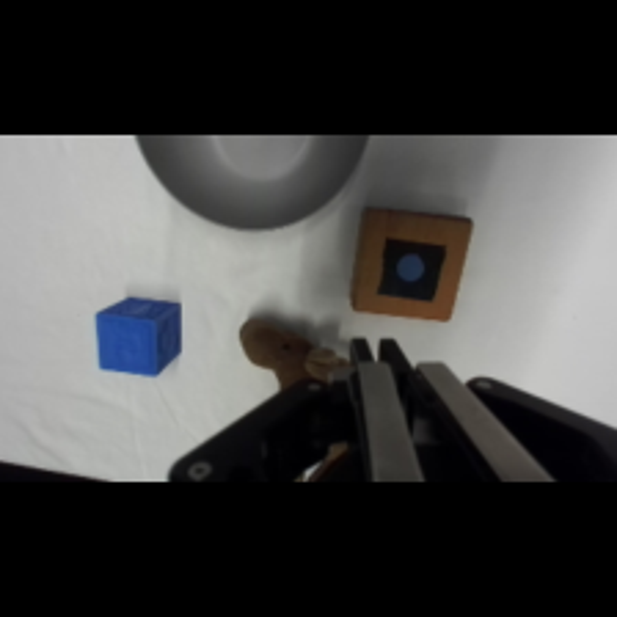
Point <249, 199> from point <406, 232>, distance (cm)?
Around 14 centimeters.
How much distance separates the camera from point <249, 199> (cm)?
Somewhere near 29 centimeters.
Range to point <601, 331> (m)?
Approximately 0.33 meters.
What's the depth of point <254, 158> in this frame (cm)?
Around 30 centimeters.
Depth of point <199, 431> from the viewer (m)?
It's 0.39 meters away.
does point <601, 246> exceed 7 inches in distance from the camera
Yes.
